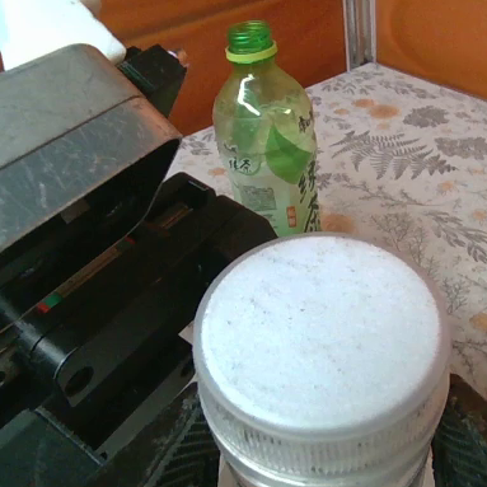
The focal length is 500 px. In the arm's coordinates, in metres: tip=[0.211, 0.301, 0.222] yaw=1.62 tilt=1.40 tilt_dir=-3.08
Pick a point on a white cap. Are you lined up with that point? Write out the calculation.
White cap: pixel (321, 335)
Going straight down, the gripper lands at: (322, 401)
Gap right in the image ≈ 0.003 m
Gap up in the image ≈ -0.009 m, after correcting for the viewing angle (in raw pixels, the point is above the landing spot)
Image right, in the arm's axes = (cos(yaw), sin(yaw)) = (cos(1.62), sin(1.62)) = (-0.049, 0.999)
Image up, in the arm's axes = (-sin(yaw), cos(yaw)) = (-0.999, -0.049)
Move = gap right * image right + gap up * image up = 0.003 * (-0.049, 0.999) + (-0.009) * (-0.999, -0.049) = (0.009, 0.003) m
Goal = tip + move = (0.211, 0.301) + (0.009, 0.003) = (0.220, 0.304) m
Distance to move = sqrt(0.009^2 + 0.003^2) = 0.009 m
Lined up (within 0.02 m)? 0.009 < 0.02, so yes
